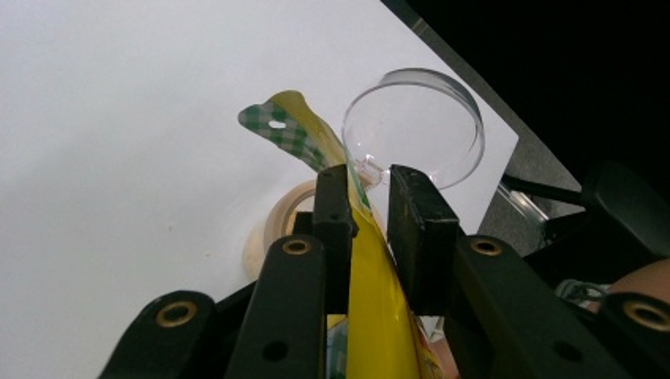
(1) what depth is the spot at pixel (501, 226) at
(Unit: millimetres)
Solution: 1317
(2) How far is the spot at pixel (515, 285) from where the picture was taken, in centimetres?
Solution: 6
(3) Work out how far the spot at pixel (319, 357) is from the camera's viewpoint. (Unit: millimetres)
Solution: 49
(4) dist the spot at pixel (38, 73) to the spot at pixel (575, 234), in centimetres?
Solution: 56
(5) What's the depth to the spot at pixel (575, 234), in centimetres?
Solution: 41
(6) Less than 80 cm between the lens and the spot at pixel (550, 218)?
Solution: No.
